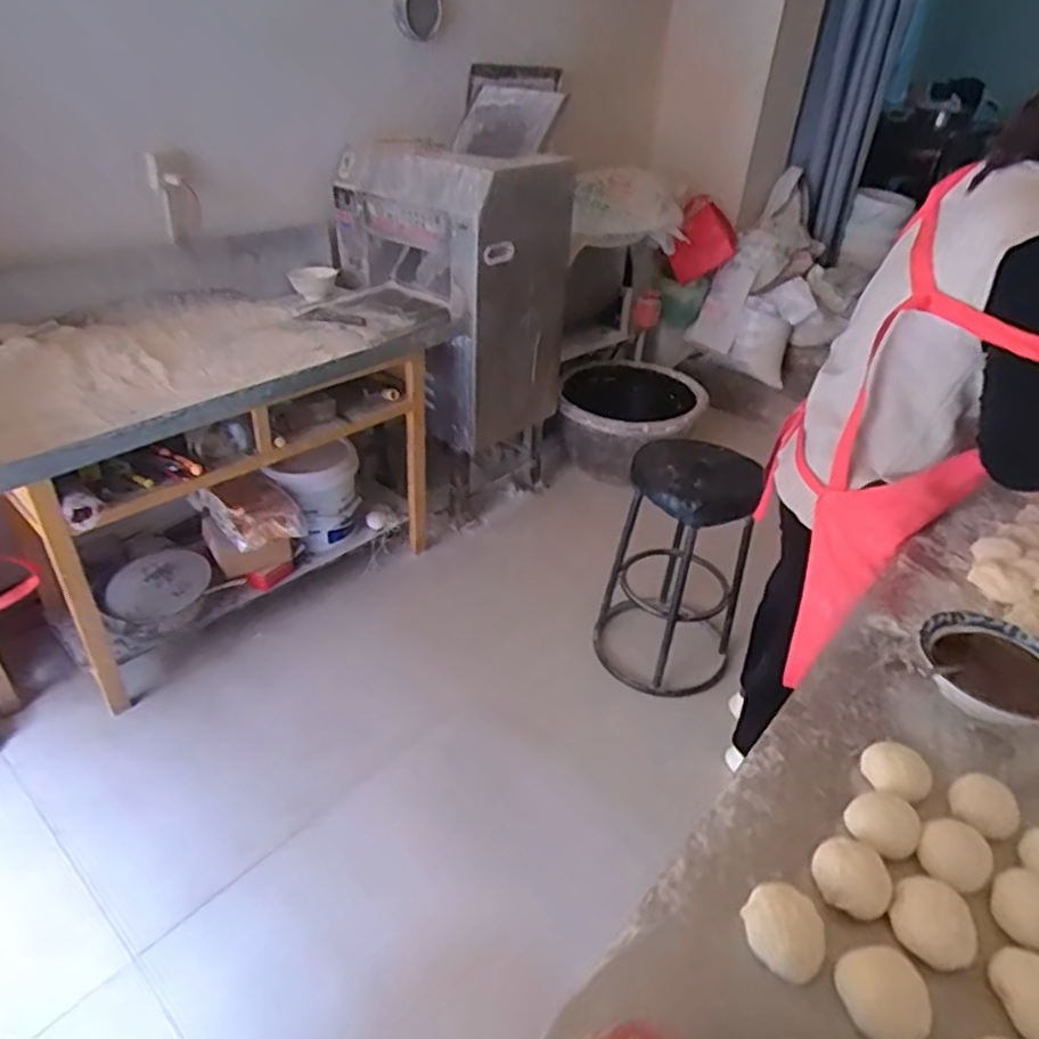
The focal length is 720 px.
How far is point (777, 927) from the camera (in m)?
0.60
